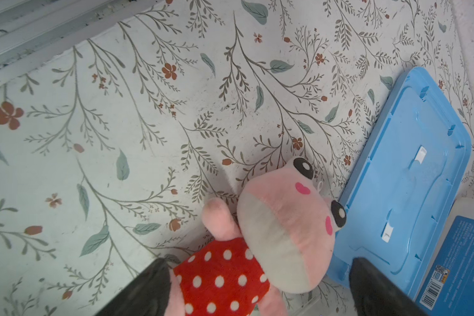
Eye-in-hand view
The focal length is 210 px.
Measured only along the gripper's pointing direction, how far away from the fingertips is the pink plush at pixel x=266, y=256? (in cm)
7 centimeters
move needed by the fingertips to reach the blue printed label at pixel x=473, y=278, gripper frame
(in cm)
right: 35 centimeters, down: 24 centimeters, forward: 15 centimeters
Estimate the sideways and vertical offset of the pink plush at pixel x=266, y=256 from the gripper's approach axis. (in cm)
right: 1 centimeter, down: 7 centimeters
